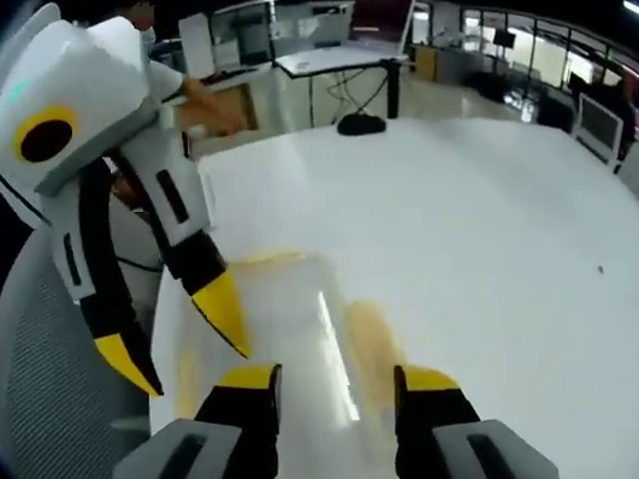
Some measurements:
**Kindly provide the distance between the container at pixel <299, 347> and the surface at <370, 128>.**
42.8 centimeters

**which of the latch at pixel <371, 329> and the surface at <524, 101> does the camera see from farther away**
The surface at <524, 101>

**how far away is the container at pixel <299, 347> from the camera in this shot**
20.3 centimeters

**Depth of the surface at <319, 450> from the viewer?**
14.1 centimeters

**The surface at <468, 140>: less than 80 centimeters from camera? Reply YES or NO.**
YES

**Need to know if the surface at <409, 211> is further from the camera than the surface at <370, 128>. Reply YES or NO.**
NO

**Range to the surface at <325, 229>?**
29.7 centimeters

